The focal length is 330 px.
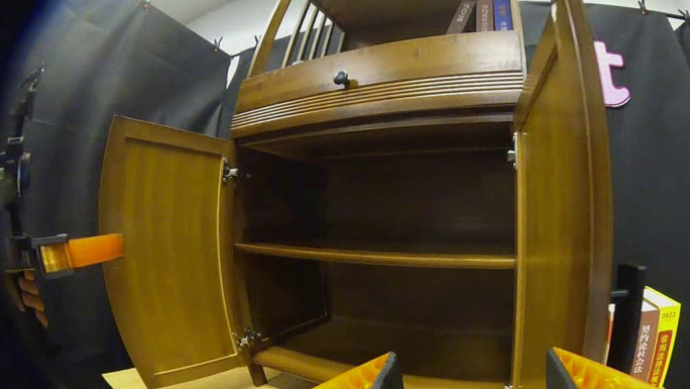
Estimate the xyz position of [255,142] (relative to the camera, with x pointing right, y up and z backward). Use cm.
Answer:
(-19.3, 11.8, -65.4)

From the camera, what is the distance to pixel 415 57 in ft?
1.56

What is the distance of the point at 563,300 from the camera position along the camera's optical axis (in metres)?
0.15

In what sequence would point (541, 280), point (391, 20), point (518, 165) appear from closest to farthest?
point (541, 280)
point (518, 165)
point (391, 20)

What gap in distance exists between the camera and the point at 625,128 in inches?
26.47

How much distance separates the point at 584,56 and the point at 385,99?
1.261 ft

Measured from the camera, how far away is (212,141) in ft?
2.14

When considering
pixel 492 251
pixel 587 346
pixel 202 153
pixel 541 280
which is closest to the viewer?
pixel 587 346

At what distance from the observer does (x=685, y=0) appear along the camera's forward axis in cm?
68.2

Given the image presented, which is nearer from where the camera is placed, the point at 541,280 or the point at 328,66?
the point at 541,280

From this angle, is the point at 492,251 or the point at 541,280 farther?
the point at 492,251

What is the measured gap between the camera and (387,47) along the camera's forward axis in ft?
1.66

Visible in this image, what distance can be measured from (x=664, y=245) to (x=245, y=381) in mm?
1242

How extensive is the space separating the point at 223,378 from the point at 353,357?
370mm

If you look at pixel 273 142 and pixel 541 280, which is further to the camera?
pixel 273 142

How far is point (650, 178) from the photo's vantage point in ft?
2.03

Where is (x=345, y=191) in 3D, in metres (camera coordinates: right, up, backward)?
(0.001, 0.010, -0.932)

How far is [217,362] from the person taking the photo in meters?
0.58

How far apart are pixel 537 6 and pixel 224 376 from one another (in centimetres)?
166.6

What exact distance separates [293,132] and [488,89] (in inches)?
13.95

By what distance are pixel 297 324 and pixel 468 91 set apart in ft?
2.50

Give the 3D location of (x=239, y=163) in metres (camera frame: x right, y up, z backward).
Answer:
(-0.242, 0.077, -0.700)

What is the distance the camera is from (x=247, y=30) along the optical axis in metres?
1.75
